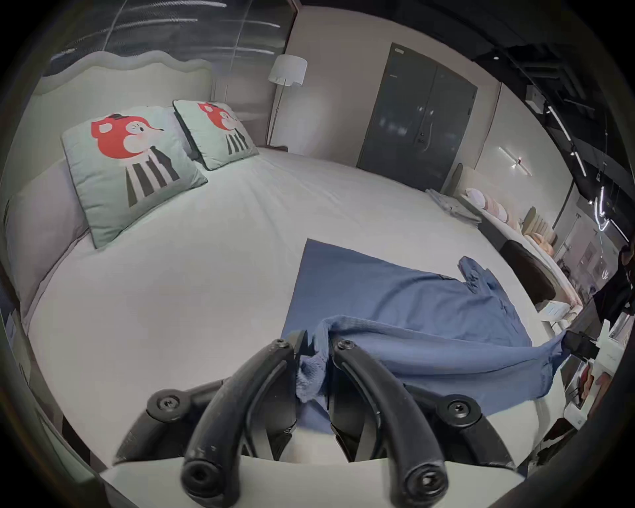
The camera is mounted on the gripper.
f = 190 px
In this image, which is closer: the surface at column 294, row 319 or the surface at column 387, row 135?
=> the surface at column 294, row 319
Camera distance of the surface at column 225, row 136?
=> approx. 0.68 m
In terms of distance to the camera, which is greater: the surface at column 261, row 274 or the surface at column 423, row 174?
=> the surface at column 423, row 174
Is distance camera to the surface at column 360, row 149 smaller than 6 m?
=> yes
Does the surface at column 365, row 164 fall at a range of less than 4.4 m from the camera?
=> yes
